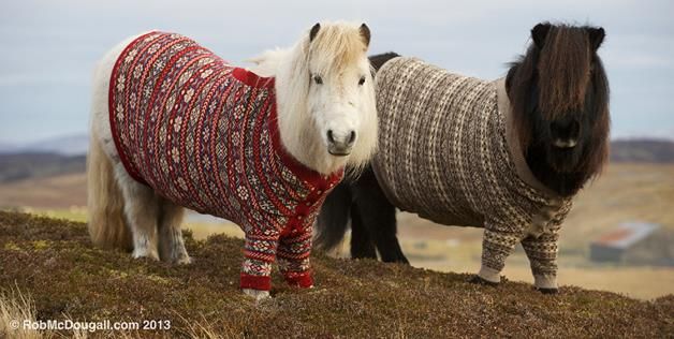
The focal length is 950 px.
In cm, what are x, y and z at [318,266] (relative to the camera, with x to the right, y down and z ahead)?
(-17, 87, 859)

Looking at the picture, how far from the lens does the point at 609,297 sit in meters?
8.76

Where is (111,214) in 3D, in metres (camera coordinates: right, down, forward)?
(-2.06, 0.41, 8.68)

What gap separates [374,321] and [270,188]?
119cm

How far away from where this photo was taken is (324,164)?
659cm

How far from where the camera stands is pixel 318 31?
21.0ft

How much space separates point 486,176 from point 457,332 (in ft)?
6.65

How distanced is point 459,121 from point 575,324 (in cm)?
224

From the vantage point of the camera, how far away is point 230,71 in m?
7.48

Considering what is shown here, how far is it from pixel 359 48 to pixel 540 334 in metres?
2.33

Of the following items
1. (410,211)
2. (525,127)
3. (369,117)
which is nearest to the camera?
(369,117)

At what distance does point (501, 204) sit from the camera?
8055mm

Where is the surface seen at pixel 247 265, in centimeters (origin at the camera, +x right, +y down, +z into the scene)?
(-66, 71, 704)

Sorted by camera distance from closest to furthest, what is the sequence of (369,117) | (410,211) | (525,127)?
1. (369,117)
2. (525,127)
3. (410,211)

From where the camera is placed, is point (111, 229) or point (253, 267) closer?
point (253, 267)

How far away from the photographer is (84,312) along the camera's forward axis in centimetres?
656

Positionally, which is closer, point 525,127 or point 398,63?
point 525,127

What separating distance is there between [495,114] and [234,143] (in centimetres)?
245

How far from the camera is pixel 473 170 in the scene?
8234 millimetres

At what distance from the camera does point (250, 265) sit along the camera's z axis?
7.02 meters

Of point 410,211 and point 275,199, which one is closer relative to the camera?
point 275,199

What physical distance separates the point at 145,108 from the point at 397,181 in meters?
2.60

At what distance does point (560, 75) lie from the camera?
732 centimetres
